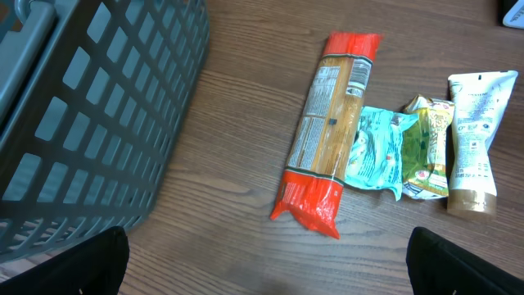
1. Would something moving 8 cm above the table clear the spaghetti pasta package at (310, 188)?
yep
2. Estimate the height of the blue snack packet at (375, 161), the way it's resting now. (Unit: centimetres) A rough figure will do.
5 cm
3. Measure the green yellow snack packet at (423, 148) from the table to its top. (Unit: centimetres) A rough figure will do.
6 cm
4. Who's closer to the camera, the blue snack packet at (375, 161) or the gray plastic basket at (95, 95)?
the gray plastic basket
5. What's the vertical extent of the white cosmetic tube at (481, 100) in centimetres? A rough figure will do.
5 cm
